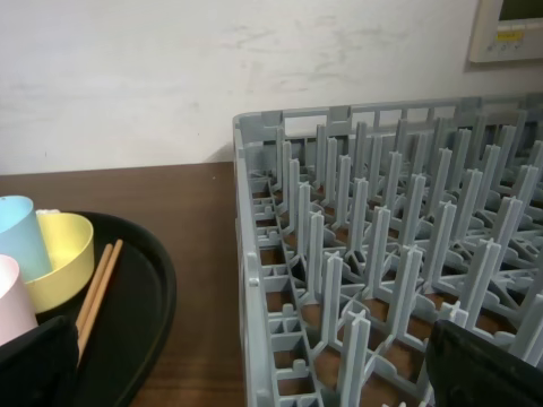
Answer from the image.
depth to the spot at pixel (161,97) (m): 0.565
depth to the spot at pixel (95,232) (m): 0.429
depth to the spot at pixel (7,161) (m): 0.599
depth to the spot at pixel (335,145) (m): 0.509
depth to the spot at pixel (61,325) (m): 0.086
depth to the spot at pixel (115,157) (m): 0.612
the spot at pixel (532,58) depth (m): 0.602
